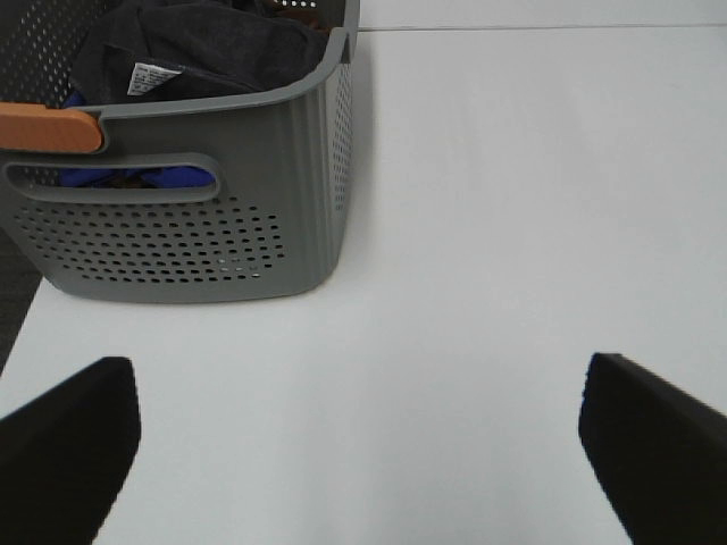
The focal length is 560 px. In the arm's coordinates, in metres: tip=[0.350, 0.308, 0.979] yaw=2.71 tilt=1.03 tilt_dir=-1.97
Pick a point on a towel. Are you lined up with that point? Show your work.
Towel: pixel (217, 47)
Going straight down, the gripper lands: below the image
Gap right in the image ≈ -0.126 m
Gap up in the image ≈ 0.384 m
Image right, in the arm's axes = (cos(yaw), sin(yaw)) = (cos(2.71), sin(2.71)) = (-0.908, 0.418)
Image up, in the arm's axes = (-sin(yaw), cos(yaw)) = (-0.418, -0.908)
Move = gap right * image right + gap up * image up = -0.126 * (-0.908, 0.418) + 0.384 * (-0.418, -0.908) = (-0.046, -0.401) m
Target = tip + move = (0.350, 0.308) + (-0.046, -0.401) = (0.304, -0.093) m
Length of the move = sqrt((-0.046)^2 + (-0.401)^2) = 0.404 m
Lined up (within 0.02 m)? 0.404 >= 0.02, so no
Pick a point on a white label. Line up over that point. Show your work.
White label: pixel (153, 77)
Going straight down, the gripper lands: below the image
Gap right in the image ≈ -0.159 m
Gap up in the image ≈ 0.315 m
Image right, in the arm's axes = (cos(yaw), sin(yaw)) = (cos(2.71), sin(2.71)) = (-0.908, 0.418)
Image up, in the arm's axes = (-sin(yaw), cos(yaw)) = (-0.418, -0.908)
Move = gap right * image right + gap up * image up = -0.159 * (-0.908, 0.418) + 0.315 * (-0.418, -0.908) = (0.013, -0.352) m
Target = tip + move = (0.350, 0.308) + (0.013, -0.352) = (0.363, -0.044) m
Length of the move = sqrt(0.013^2 + (-0.352)^2) = 0.352 m
Lined up before the move (within 0.02 m)? 0.352 >= 0.02, so no
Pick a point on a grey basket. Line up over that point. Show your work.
Grey basket: pixel (228, 227)
Going straight down, the gripper lands: below the image
Gap right in the image ≈ -0.090 m
Gap up in the image ≈ 0.186 m
Image right, in the arm's axes = (cos(yaw), sin(yaw)) = (cos(2.71), sin(2.71)) = (-0.908, 0.418)
Image up, in the arm's axes = (-sin(yaw), cos(yaw)) = (-0.418, -0.908)
Move = gap right * image right + gap up * image up = -0.090 * (-0.908, 0.418) + 0.186 * (-0.418, -0.908) = (0.004, -0.207) m
Target = tip + move = (0.350, 0.308) + (0.004, -0.207) = (0.354, 0.101) m
Length of the move = sqrt(0.004^2 + (-0.207)^2) = 0.207 m
Lined up before the move (within 0.02 m)? 0.207 >= 0.02, so no
